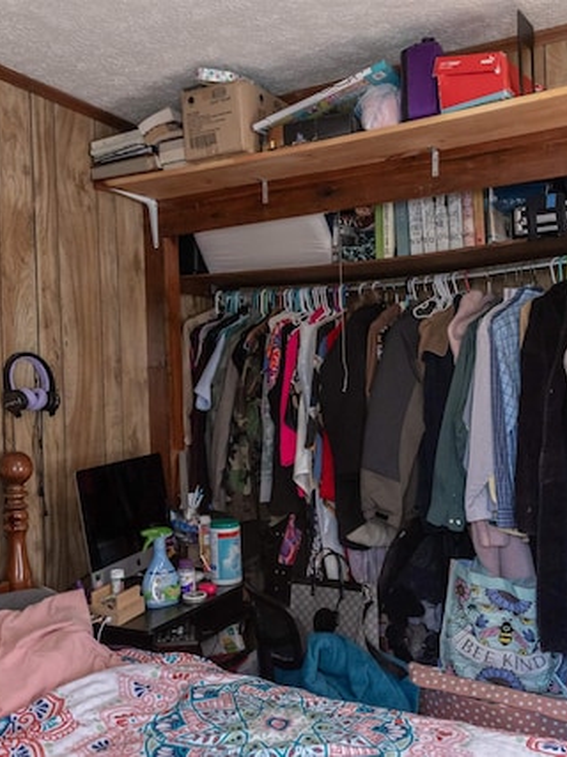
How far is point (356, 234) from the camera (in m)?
2.828
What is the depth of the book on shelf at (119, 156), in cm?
281.1
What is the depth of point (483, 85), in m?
2.162
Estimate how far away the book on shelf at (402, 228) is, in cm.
273.2
